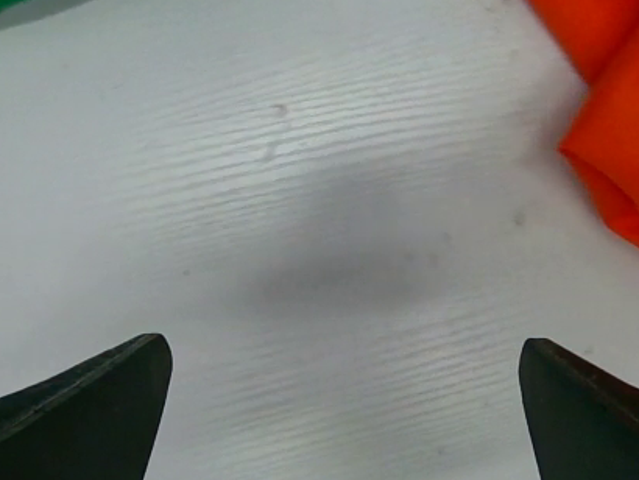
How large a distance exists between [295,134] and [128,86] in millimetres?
65

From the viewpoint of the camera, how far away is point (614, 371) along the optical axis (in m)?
0.244

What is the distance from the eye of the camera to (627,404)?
9.2cm

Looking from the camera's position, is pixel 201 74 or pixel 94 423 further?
pixel 201 74

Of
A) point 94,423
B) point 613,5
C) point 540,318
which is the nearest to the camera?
point 94,423

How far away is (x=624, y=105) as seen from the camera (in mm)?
197

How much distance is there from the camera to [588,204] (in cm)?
23.8

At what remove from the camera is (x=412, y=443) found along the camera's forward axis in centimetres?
24.8

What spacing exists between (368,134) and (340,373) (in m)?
0.096

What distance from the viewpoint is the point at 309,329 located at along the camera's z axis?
0.246 m

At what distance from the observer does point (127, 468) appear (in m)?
0.127

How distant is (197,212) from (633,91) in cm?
16.3

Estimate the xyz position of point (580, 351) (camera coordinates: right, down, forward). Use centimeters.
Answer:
(10.9, 4.6, 24.3)

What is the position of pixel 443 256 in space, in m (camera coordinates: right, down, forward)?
(0.050, 0.007, 0.242)

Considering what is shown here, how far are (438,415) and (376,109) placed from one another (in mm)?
126

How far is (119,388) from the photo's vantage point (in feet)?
0.408

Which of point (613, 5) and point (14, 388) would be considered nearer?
point (613, 5)

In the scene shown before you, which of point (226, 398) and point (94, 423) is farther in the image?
point (226, 398)

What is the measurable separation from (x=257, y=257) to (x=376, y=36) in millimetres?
96

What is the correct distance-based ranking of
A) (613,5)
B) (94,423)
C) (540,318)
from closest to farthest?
(94,423), (613,5), (540,318)

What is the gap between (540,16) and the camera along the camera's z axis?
0.763 ft

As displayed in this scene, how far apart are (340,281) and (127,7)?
13.1cm

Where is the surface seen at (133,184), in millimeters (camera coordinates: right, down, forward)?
(-71, -21, 243)
